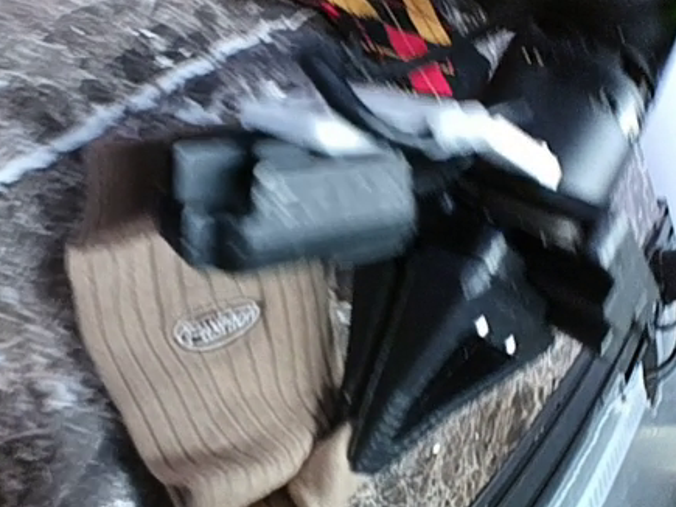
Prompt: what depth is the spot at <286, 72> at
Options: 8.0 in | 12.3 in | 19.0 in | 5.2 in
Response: 8.0 in

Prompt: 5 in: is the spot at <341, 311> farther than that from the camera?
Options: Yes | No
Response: Yes

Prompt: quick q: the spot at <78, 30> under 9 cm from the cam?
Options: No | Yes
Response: No

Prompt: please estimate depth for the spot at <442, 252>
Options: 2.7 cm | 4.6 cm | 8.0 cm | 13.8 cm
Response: 13.8 cm

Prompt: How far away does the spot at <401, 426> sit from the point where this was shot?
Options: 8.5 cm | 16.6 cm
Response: 16.6 cm

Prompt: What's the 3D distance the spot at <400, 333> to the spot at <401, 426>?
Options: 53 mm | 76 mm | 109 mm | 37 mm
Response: 37 mm

